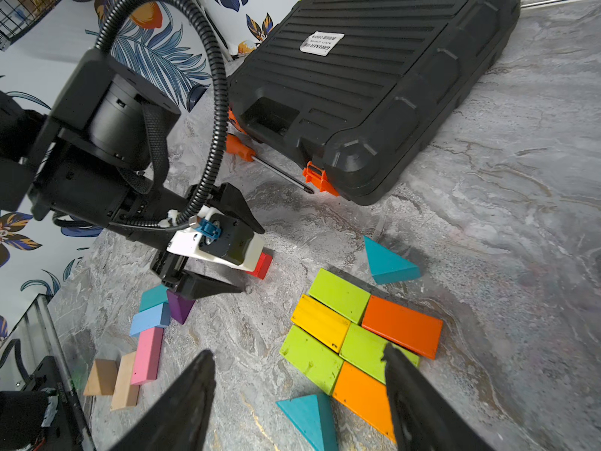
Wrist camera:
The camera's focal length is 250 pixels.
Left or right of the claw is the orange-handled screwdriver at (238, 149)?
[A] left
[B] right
[A]
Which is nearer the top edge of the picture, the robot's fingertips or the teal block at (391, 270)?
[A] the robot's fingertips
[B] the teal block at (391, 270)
[B]
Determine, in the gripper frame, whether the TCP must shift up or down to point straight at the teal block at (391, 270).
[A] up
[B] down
[B]
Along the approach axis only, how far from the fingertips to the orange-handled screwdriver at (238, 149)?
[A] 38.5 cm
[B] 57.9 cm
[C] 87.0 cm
[A]
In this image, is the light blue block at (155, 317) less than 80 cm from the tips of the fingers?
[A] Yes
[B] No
[A]
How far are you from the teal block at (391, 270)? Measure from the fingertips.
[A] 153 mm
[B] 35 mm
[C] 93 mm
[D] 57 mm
[A]
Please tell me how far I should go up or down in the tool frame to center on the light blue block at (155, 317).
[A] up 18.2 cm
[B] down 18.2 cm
[B]
